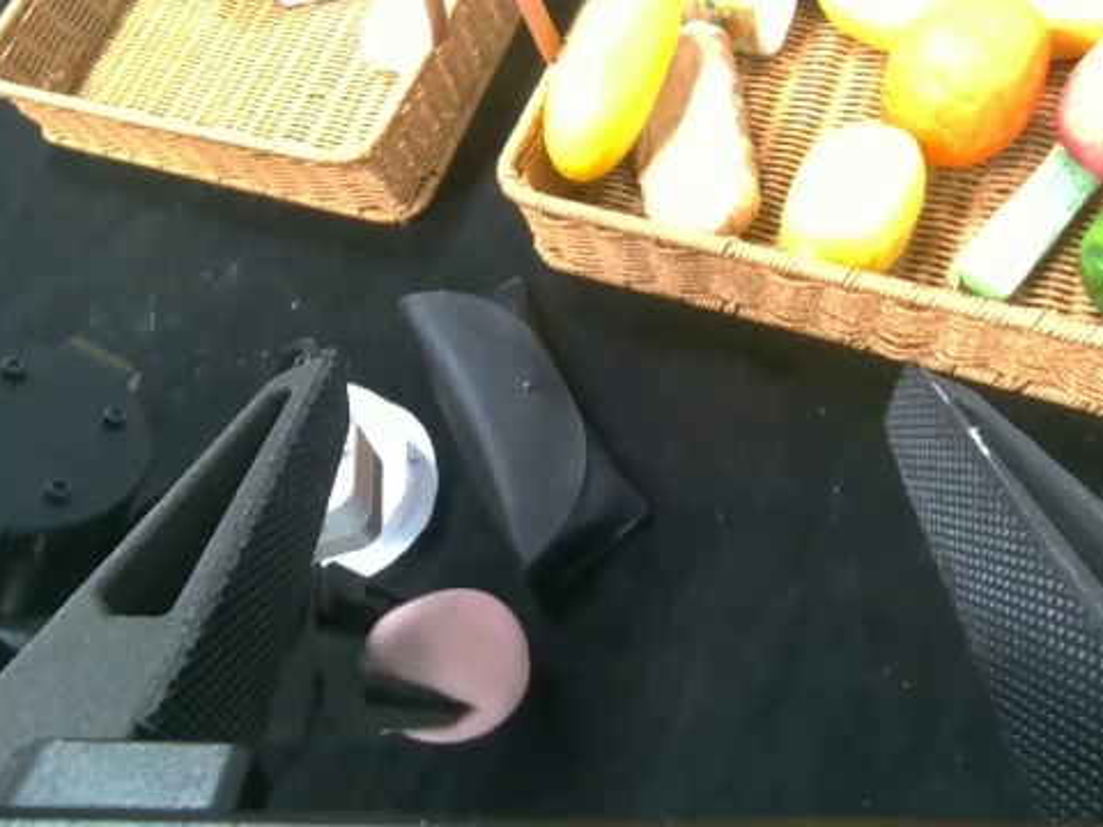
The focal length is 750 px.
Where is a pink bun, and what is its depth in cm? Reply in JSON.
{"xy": [446, 642], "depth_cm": 31.4}
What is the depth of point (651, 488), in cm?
37.9
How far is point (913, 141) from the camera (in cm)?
34.2
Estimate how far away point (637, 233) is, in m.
0.354
